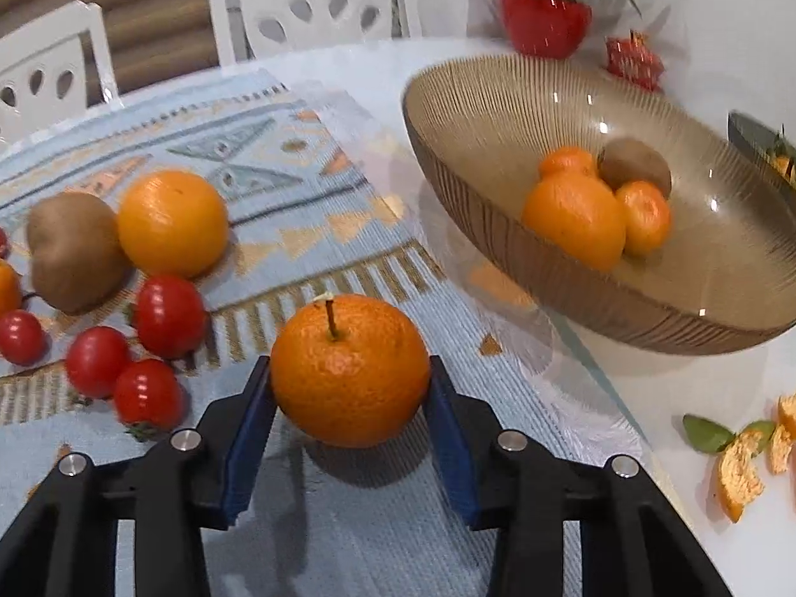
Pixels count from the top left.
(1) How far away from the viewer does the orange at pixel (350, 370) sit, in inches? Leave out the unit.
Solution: 3.8
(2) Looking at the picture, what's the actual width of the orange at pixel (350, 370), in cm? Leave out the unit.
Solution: 4.5
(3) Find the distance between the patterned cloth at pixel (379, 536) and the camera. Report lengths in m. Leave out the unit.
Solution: 0.104
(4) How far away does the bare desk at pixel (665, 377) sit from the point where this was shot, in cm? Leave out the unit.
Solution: 14.6
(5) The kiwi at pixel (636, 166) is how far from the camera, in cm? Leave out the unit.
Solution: 20.3
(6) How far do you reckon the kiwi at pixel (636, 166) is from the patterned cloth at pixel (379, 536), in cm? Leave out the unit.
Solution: 25.7
